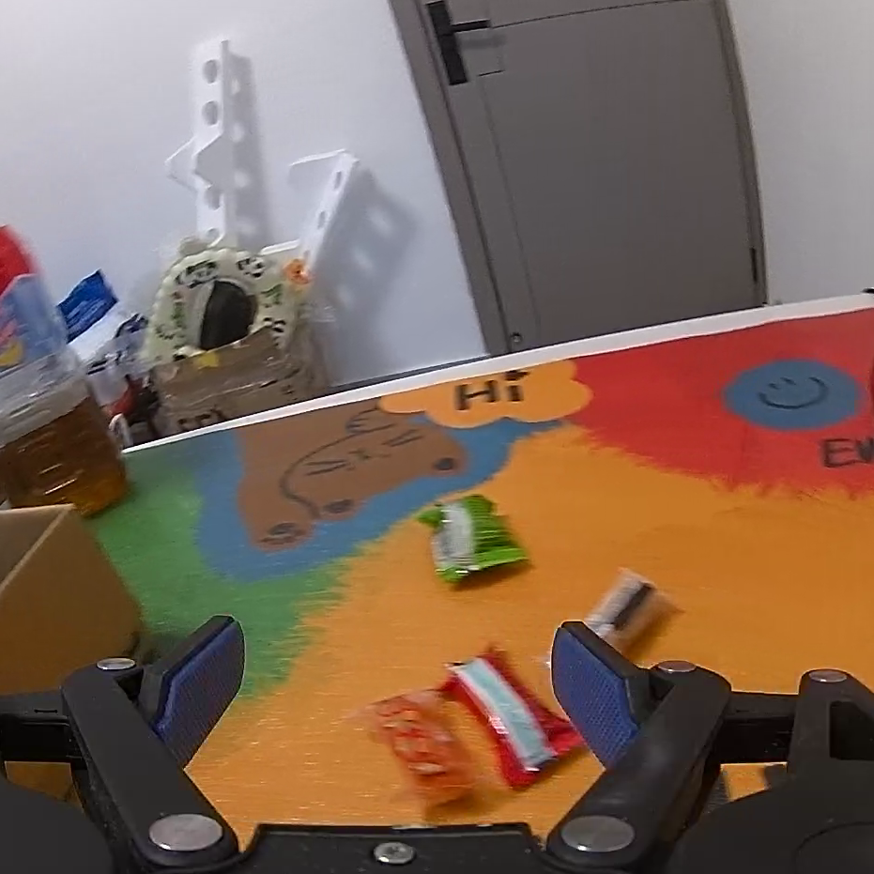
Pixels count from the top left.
A gripper closing on the green packet at [469, 541] needs an opening of about 0.039m.
The depth at the green packet at [469, 541] is 0.348m.
